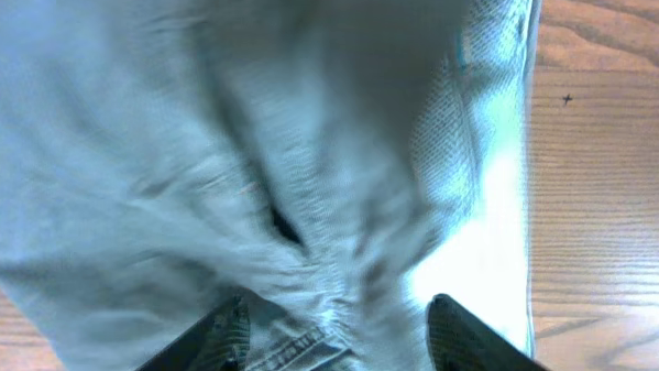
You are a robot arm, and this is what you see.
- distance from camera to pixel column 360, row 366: 10.1 inches
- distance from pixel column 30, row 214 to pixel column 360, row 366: 8.9 inches
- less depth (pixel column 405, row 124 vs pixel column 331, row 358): Pixel column 405, row 124
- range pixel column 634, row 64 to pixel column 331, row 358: 10.4 inches
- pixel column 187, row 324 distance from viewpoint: 9.1 inches
